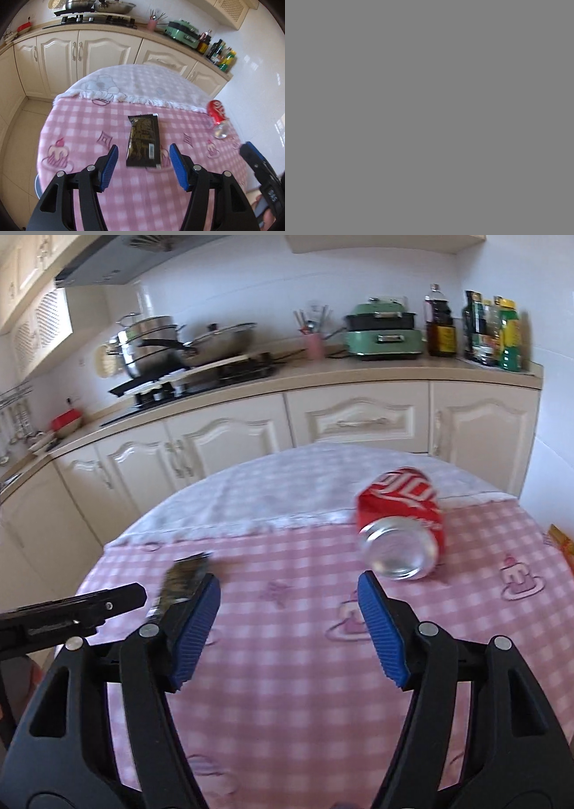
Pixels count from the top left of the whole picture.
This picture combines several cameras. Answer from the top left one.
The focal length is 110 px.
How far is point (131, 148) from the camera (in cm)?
15.7
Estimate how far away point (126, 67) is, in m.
0.306
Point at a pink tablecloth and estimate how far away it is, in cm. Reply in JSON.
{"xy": [86, 124], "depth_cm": 16.0}
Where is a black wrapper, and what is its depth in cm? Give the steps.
Pixel: (143, 140)
Opposite edges: (128, 140), (160, 140)
Apparent size = 160 - 128 = 32 px
Physical size ≈ 5.1 cm
Distance from the camera = focal length × physical size / apparent size = 110 × 5.1 / 32 = 17.5 cm
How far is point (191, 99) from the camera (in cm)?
31.1
